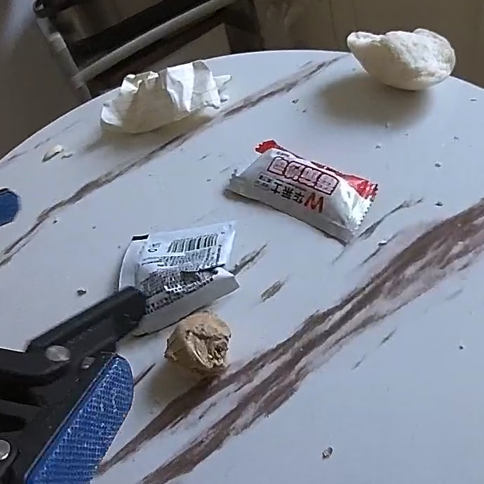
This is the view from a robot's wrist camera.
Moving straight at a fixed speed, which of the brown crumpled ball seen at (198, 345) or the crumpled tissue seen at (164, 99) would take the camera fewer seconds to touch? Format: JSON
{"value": "the brown crumpled ball"}
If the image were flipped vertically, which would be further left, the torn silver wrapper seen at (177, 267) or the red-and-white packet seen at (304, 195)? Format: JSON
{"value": "the torn silver wrapper"}
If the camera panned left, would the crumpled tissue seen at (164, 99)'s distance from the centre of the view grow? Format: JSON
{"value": "no"}
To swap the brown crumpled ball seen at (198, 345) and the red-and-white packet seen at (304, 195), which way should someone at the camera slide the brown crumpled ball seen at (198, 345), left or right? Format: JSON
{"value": "right"}
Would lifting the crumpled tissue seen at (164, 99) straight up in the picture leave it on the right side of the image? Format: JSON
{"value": "no"}
